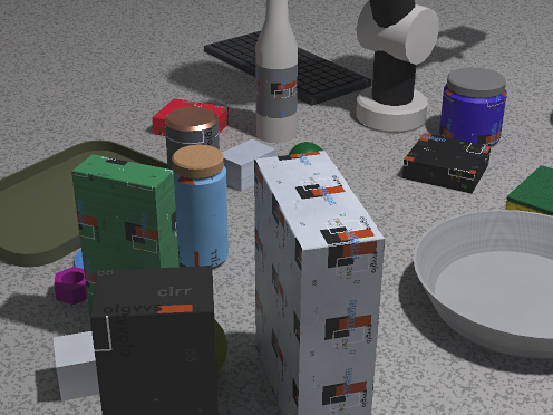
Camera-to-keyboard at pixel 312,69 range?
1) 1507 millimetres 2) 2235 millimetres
1
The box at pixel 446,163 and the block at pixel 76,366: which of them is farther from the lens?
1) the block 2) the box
2
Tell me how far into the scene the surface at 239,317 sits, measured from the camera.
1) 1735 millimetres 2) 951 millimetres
2
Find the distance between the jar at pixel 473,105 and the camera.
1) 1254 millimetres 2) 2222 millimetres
1
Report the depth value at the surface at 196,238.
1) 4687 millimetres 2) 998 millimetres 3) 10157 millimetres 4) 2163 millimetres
2
